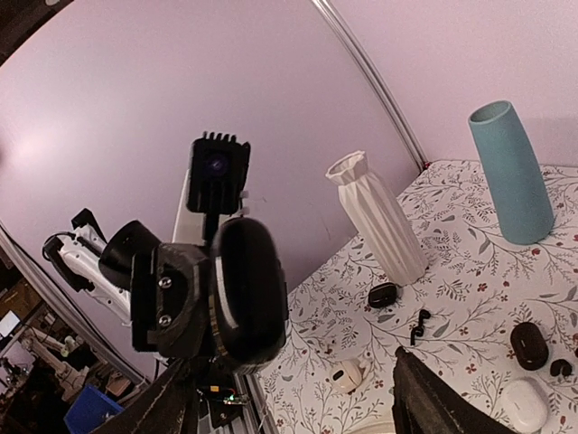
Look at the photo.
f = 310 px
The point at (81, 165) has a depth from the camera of 601 mm.
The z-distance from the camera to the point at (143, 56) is 605 mm.
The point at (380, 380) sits 384 mm from the camera.
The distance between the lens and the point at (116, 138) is 620 mm.
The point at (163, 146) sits 658 mm from the camera.
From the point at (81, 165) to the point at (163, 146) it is 206 mm.
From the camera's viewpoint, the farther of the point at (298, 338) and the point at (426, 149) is the point at (426, 149).
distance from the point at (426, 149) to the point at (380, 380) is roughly 660 mm
